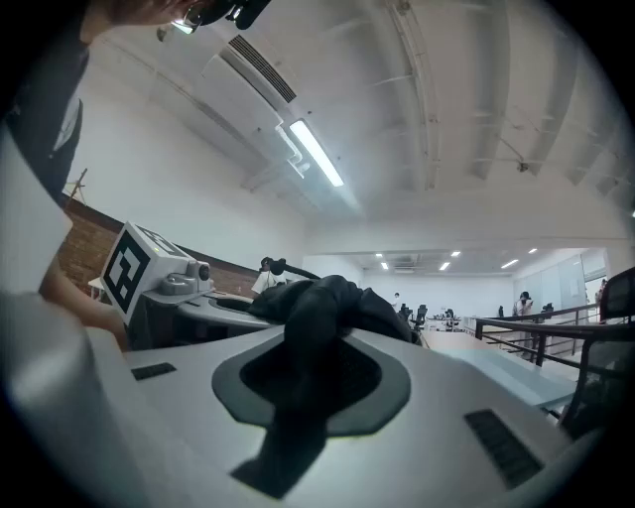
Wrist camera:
Camera distance of the spot at pixel [246, 166] (cm)? A rough figure will do. Write numbers in words.
Answer:
Two hundred fifty-three centimetres
What is the distance between the camera and the spot at pixel [378, 234] (cm)? A rough figure will do. Write numbers in words.
Answer:
Three hundred six centimetres
the spot at pixel [327, 197] further than 800 centimetres from cam
Answer:
No
In this picture, how far from the camera is the spot at pixel [271, 136] (cm)? A rough figure will do. Write numbers in words.
Answer:
One hundred fifty-eight centimetres
Hey, which is nearer the camera, the spot at pixel [231, 130] or the spot at pixel [451, 272]?
Answer:
The spot at pixel [231, 130]
Camera distance of the spot at pixel [190, 243] (cm)? A rough figure will do. Write numbers in words.
Answer:
One hundred eighty-five centimetres
